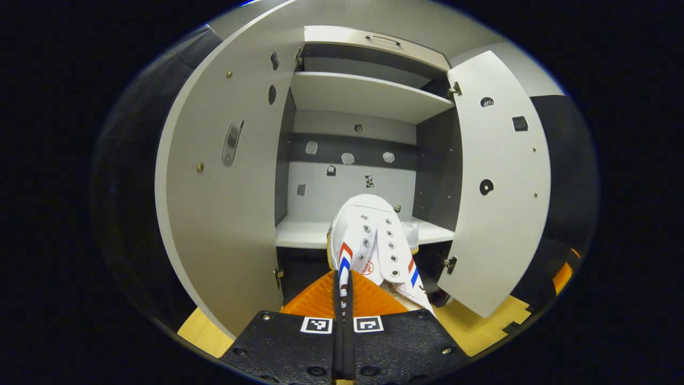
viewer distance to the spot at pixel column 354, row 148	0.633 meters
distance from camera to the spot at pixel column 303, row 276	0.444 meters
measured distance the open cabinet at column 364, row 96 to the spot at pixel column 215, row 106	0.487 meters
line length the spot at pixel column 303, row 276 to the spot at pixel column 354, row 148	0.537 meters
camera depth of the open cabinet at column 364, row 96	0.454 meters
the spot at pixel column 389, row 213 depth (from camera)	0.191 meters
